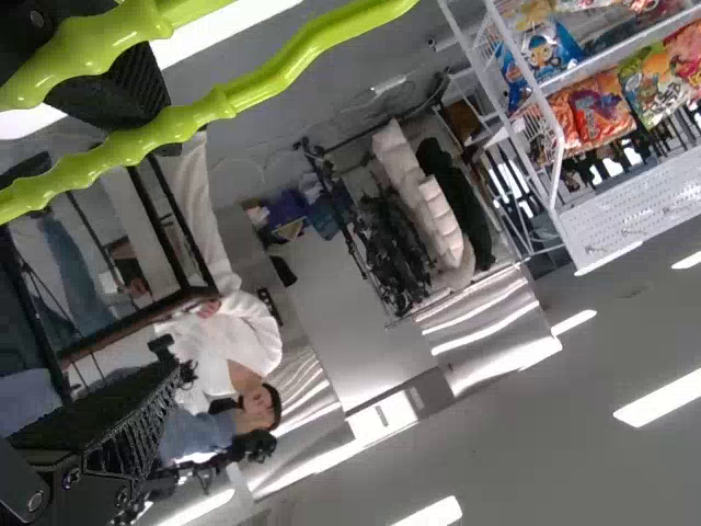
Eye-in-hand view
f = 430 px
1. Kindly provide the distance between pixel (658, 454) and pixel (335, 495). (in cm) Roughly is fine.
245 centimeters
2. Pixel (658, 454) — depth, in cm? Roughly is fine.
235 centimeters
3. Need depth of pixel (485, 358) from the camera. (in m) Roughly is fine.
3.67 meters
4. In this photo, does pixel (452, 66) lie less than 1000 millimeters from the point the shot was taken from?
nope
